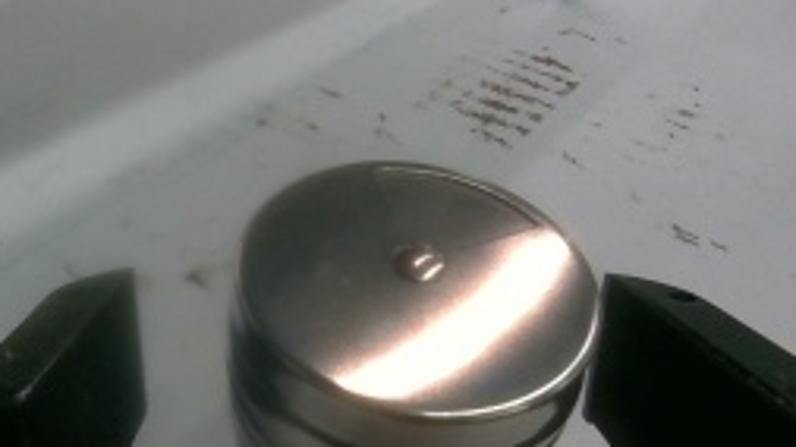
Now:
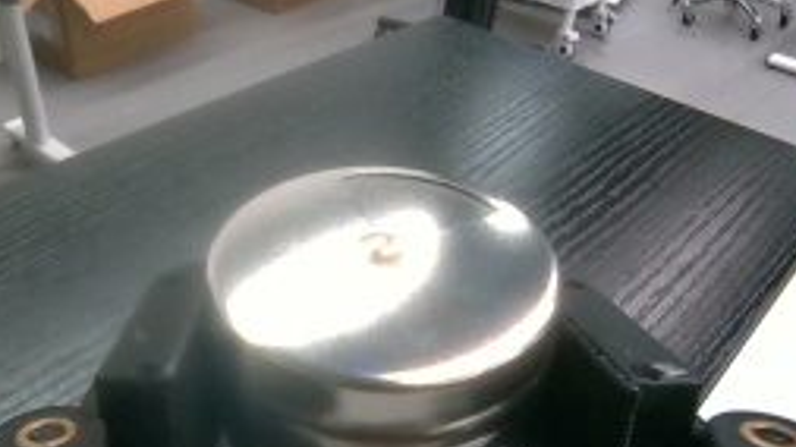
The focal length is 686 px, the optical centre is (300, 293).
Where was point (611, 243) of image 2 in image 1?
out of view
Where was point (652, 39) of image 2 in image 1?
out of view
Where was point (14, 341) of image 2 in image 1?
out of view
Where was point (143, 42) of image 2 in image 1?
out of view
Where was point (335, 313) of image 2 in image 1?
moved
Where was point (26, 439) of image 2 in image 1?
on the gripper
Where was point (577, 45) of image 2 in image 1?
out of view
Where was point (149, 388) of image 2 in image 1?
on the gripper
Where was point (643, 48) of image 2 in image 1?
out of view
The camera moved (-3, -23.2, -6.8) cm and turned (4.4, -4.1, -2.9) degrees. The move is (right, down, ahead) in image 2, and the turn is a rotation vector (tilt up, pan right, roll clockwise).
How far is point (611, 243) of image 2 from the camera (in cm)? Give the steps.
Match in image 1: out of view, so can't triangulate
Estimated depth ≈ 21.2 cm
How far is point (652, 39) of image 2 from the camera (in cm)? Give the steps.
Match in image 1: out of view, so can't triangulate
Estimated depth ≈ 263.5 cm
